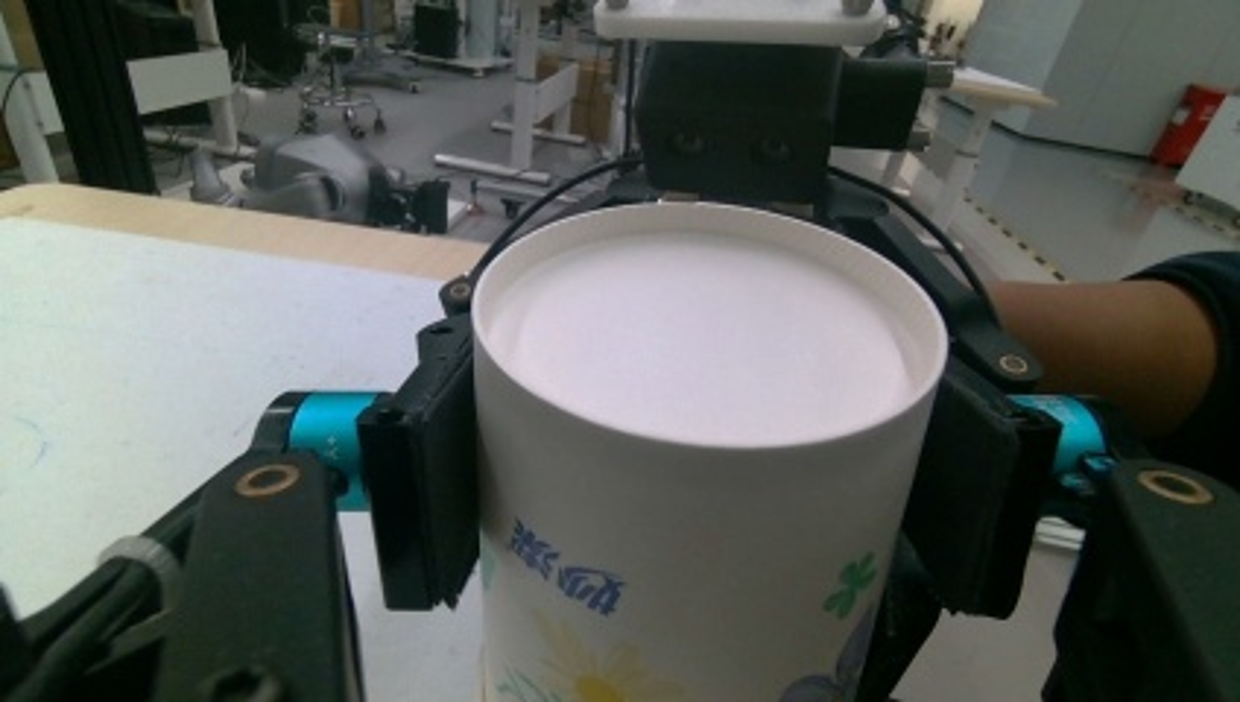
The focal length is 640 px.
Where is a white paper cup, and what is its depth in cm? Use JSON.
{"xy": [712, 355], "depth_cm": 7.6}
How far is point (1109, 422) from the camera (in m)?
0.083
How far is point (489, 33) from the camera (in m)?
4.844
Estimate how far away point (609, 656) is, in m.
0.077
